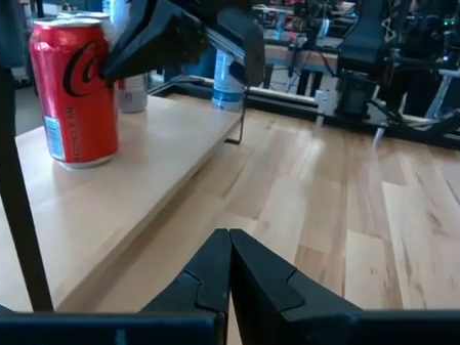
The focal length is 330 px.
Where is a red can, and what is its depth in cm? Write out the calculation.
Position in the image: (69, 45)
Edges: (39, 96), (113, 87)
Size in pixels = sqrt((113 - 39)^2 + (96 - 87)^2) = 75 px
Actual size ≈ 6.3 cm
Distance from the camera = focal length * actual size / size in pixels = 330 * 6.3 / 75 = 27.7 cm
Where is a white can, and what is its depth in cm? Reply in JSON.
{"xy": [132, 86], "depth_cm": 43.8}
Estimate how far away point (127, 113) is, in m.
0.452
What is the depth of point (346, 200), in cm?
39.8
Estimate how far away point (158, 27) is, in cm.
26.2
